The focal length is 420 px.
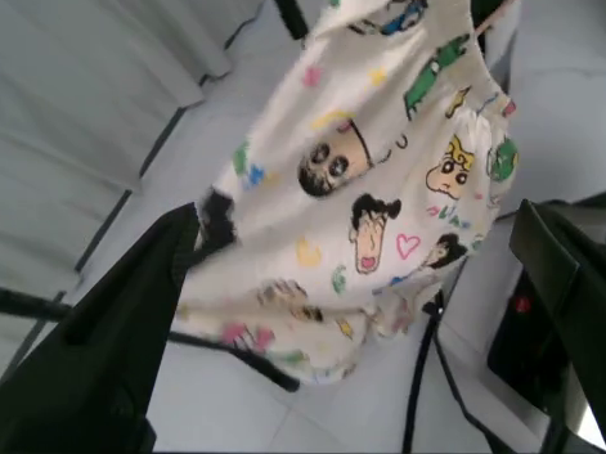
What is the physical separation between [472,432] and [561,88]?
3.125ft

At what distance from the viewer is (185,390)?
1201 mm

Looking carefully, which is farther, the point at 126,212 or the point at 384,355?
the point at 126,212

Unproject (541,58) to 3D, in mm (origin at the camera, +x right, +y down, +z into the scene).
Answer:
(704, -499, 1190)

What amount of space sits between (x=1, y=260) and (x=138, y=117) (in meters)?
0.619

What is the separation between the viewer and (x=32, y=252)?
1353 mm

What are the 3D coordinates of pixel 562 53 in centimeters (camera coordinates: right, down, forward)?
(75.9, -50.8, 117.2)

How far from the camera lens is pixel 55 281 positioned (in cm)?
140.3

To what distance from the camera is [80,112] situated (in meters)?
1.337

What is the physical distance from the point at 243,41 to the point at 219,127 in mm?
399

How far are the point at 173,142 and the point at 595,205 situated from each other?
4.412ft

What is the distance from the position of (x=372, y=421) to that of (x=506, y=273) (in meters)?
0.495

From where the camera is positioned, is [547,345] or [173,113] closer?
[547,345]

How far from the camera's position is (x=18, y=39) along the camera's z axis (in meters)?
1.138

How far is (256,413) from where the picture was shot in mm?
1107

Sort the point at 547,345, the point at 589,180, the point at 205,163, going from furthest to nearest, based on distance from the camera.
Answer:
the point at 205,163 → the point at 589,180 → the point at 547,345

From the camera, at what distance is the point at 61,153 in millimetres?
1275

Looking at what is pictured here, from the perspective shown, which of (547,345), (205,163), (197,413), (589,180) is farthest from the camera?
(205,163)

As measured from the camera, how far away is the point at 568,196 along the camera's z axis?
1.029 meters

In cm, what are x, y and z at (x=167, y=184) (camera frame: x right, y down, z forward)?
(-47.9, -15.1, 150.8)

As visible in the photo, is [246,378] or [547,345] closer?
[547,345]

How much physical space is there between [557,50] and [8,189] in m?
1.666

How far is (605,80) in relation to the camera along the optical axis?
1.104m
